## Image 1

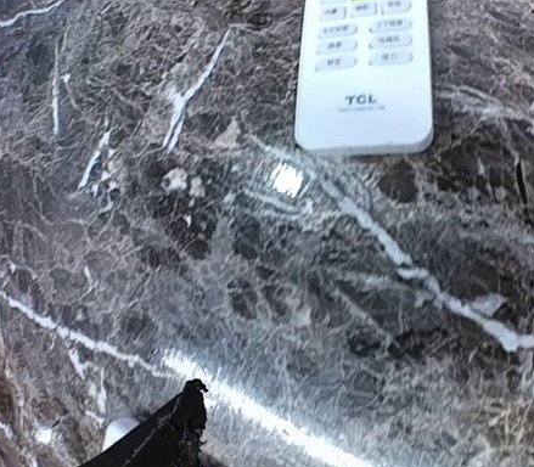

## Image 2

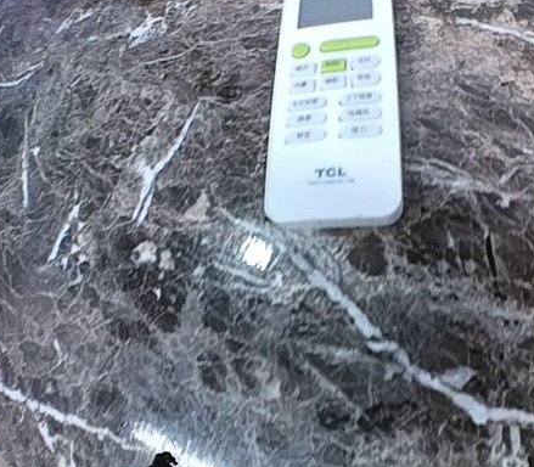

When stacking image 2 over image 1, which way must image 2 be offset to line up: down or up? Up
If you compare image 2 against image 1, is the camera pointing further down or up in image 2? Up
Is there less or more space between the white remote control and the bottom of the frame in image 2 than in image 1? Less
